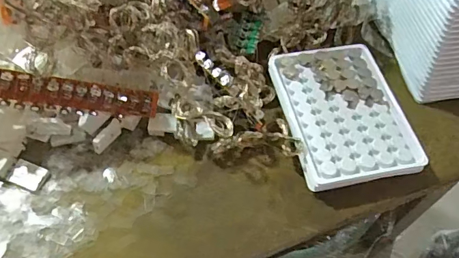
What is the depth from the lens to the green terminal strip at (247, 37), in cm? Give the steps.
Opposite edges: (251, 15), (245, 54)
Physical span parallel to the image plane ≈ 3.6 cm
Apparent span = sqrt((251 - 245)^2 + (54 - 15)^2) = 39 px
Focal length ≈ 420 px
Depth = focal length * physical span / apparent span = 420 * 3.6 / 39 = 38.8 cm
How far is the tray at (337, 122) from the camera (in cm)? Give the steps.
Opposite edges: (324, 48), (370, 181)
Physical span parallel to the image plane ≈ 11.9 cm
Apparent span = sqrt((370 - 324)^2 + (181 - 48)^2) = 141 px
Depth = focal length * physical span / apparent span = 420 * 11.9 / 141 = 35.4 cm
